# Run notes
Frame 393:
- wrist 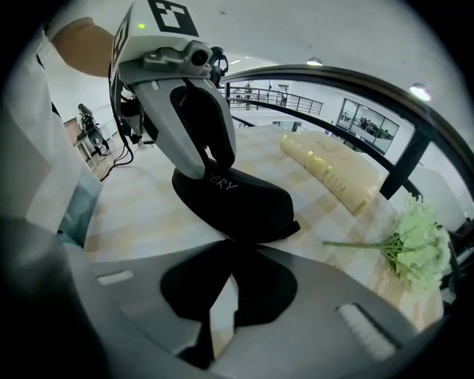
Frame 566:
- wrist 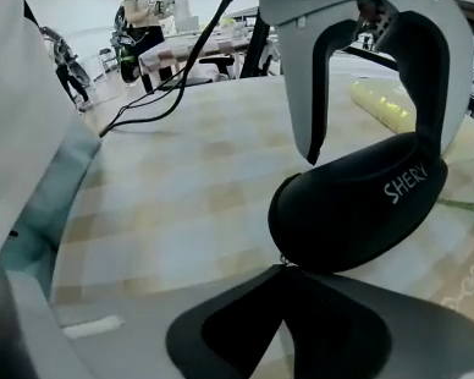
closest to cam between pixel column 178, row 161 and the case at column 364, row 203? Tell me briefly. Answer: The case at column 364, row 203, I think.
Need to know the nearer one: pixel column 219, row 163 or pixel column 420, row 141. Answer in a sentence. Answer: It's pixel column 420, row 141.
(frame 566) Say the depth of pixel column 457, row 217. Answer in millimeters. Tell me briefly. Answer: Estimated at 98 mm.
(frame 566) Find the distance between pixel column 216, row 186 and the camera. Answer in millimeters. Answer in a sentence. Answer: I'd say 175 mm.
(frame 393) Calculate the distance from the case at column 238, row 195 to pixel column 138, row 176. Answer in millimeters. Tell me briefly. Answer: Approximately 221 mm.
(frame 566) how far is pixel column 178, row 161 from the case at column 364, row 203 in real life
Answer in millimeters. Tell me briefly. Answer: Estimated: 186 mm.
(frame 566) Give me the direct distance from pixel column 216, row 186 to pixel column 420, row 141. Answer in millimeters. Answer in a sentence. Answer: I get 170 mm.
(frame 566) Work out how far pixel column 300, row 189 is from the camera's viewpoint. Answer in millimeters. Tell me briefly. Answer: Maybe 112 mm.
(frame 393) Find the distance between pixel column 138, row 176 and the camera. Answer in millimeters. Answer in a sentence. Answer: The depth is 186 mm.
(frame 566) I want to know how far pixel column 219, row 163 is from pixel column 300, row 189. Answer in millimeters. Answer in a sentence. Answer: I get 107 mm.
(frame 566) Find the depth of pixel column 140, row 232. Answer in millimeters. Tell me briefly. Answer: Around 153 mm.
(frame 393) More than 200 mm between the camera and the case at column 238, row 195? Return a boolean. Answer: false
